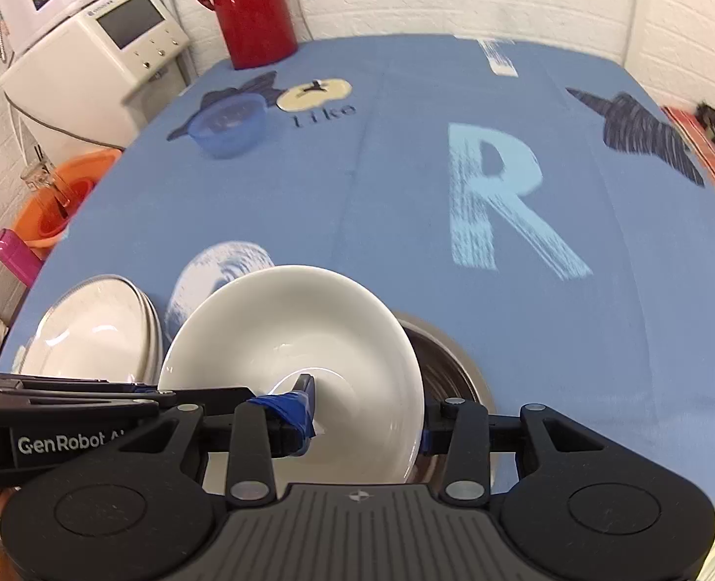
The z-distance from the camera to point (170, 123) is 51.2 cm.
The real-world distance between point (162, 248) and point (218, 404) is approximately 27.4 cm.
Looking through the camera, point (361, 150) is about 37.1 cm away.
